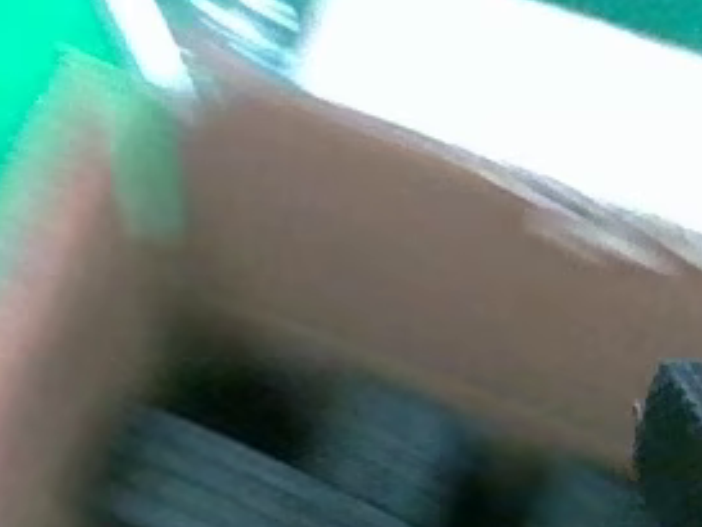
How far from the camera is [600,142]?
44.9 cm

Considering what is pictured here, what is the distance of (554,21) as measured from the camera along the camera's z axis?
1.513 feet

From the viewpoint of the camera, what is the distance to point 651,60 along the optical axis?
0.46 m

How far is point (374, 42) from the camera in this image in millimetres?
454
